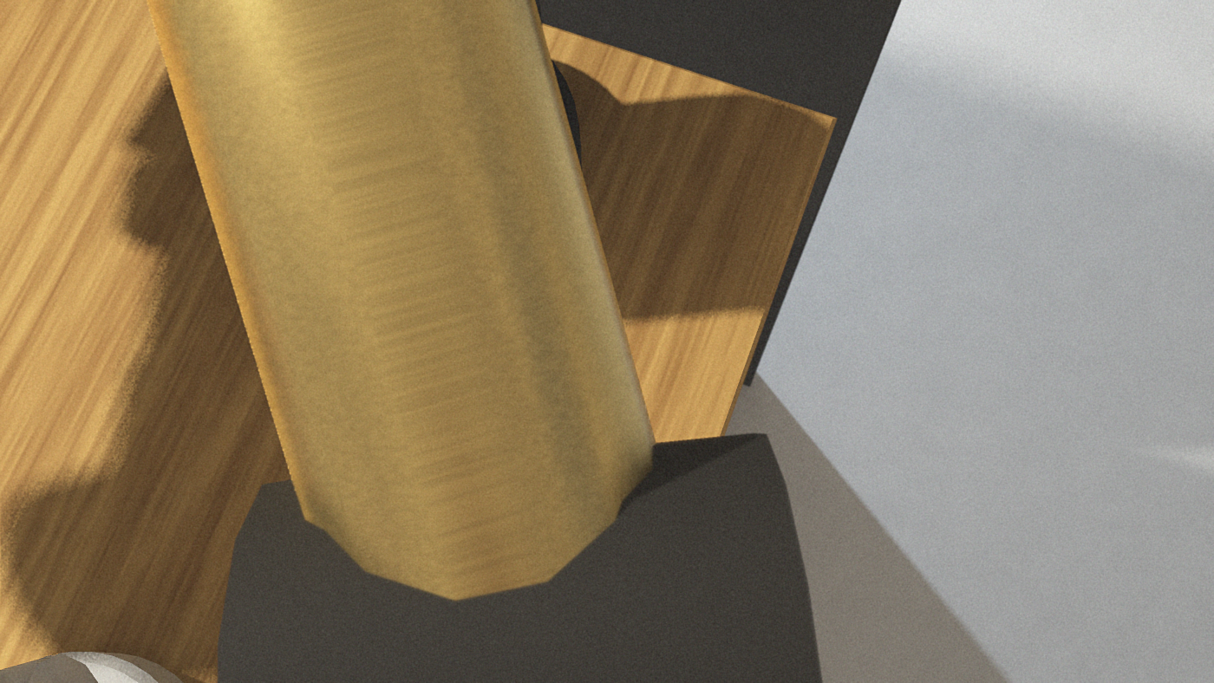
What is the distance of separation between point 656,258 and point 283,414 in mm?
333

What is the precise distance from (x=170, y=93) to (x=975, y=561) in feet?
3.129

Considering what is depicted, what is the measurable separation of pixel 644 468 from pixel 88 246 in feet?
1.356

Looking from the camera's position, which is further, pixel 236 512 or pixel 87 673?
pixel 236 512

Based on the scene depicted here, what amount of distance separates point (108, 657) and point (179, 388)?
4.91 inches

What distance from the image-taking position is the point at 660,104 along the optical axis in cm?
57.0

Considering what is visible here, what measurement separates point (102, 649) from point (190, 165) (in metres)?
0.230

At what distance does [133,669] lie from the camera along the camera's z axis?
0.468 metres

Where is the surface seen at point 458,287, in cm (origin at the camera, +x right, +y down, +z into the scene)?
(-2.8, -1.0, 21.4)

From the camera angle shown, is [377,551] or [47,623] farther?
[47,623]

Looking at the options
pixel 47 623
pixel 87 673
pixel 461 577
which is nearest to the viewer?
pixel 461 577

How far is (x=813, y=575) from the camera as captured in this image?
1.222m

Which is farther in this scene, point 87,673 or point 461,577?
point 87,673

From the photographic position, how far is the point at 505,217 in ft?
0.721

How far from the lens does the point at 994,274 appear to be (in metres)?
1.310

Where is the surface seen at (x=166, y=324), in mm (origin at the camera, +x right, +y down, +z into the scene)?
(-207, -8, 544)

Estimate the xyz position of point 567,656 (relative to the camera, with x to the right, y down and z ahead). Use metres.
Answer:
(-0.007, 0.058, 0.213)

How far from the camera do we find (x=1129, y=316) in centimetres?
129.3

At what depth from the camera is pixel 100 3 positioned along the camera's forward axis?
1.947 ft

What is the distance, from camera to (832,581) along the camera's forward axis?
1.219 m

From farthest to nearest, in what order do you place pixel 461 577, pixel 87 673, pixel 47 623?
1. pixel 47 623
2. pixel 87 673
3. pixel 461 577

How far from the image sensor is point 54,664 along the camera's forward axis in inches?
15.25
